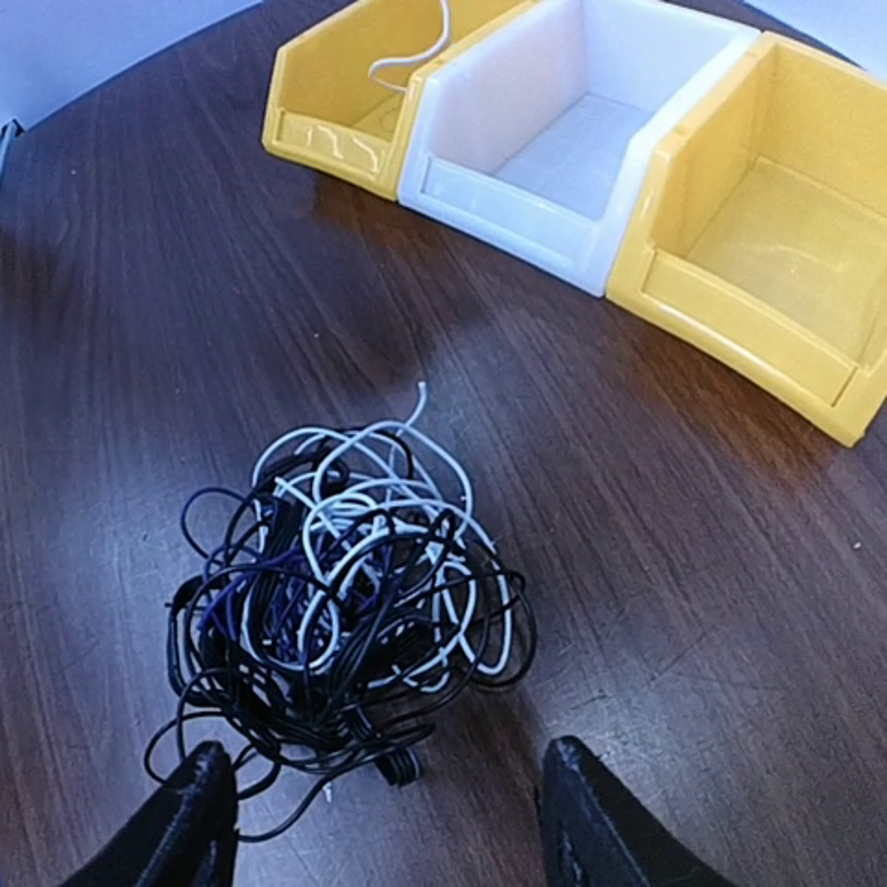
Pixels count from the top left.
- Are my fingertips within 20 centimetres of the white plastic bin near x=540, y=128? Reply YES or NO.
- NO
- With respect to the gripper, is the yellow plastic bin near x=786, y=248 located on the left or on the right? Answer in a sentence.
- In this image, the yellow plastic bin near x=786, y=248 sits on the gripper's right.
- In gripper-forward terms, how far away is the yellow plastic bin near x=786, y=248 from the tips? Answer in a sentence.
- To be level with the yellow plastic bin near x=786, y=248, the gripper must still advance 8.5 inches.
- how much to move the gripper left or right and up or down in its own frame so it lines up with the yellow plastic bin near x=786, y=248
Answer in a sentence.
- Move the gripper 8.0 inches to the right and 2.8 inches up.
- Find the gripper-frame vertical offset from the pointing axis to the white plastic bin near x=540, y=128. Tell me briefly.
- It's 4.8 inches up in the gripper's frame.
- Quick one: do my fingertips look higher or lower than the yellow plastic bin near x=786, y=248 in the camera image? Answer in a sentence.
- In the camera image, the fingertips appear lower than the yellow plastic bin near x=786, y=248.
